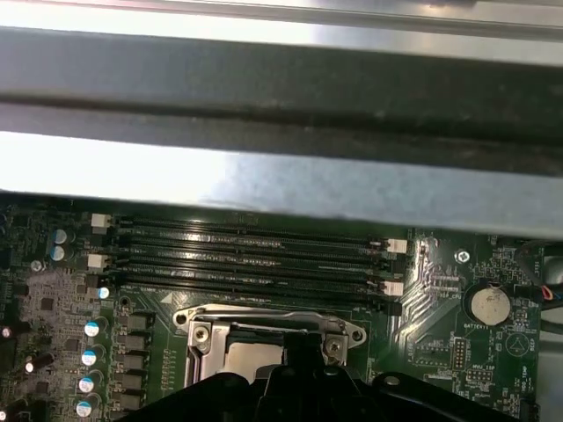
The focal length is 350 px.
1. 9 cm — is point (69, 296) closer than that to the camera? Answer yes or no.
No.
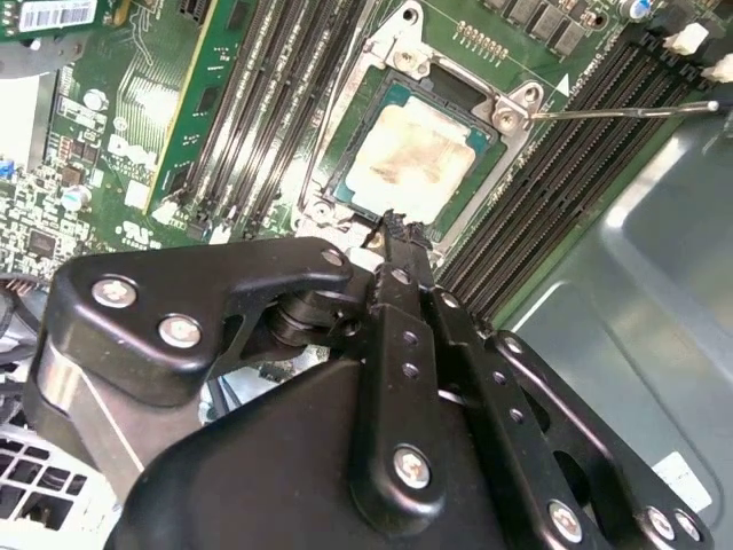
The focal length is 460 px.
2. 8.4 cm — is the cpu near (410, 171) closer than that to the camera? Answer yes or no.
No.
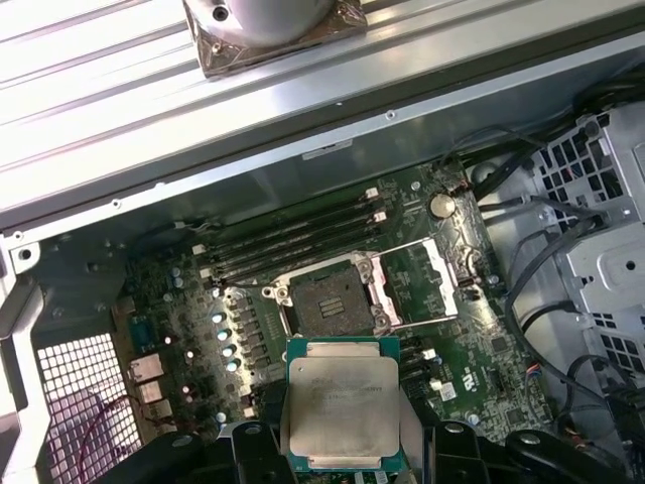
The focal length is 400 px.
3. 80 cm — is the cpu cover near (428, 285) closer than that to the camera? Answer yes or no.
Yes.
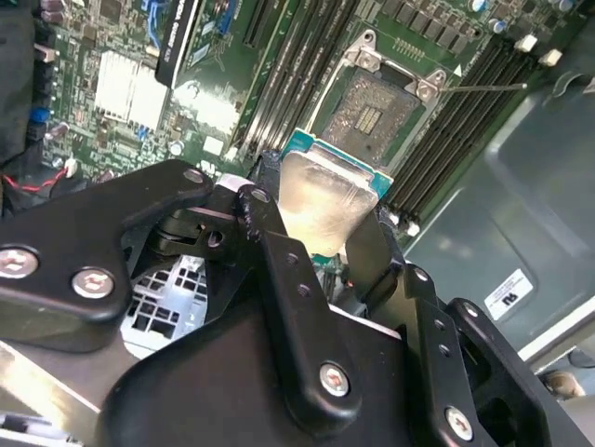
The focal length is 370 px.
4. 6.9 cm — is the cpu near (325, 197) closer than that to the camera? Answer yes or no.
No.
